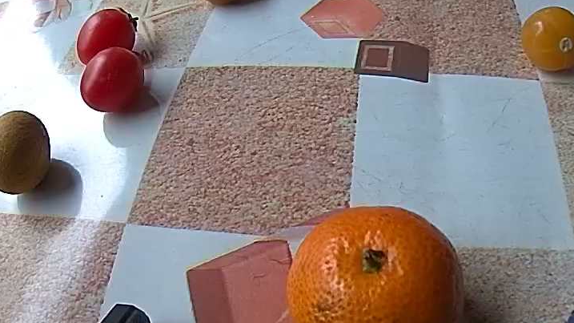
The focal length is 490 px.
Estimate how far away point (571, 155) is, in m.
0.145
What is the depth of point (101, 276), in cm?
12.1
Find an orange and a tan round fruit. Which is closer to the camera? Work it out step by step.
Orange: pixel (375, 276), depth ~ 9.1 cm
Tan round fruit: pixel (15, 143), depth ~ 12.4 cm
Comparison: 9.1 < 12.4
Closer to the camera: orange
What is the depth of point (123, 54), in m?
0.150
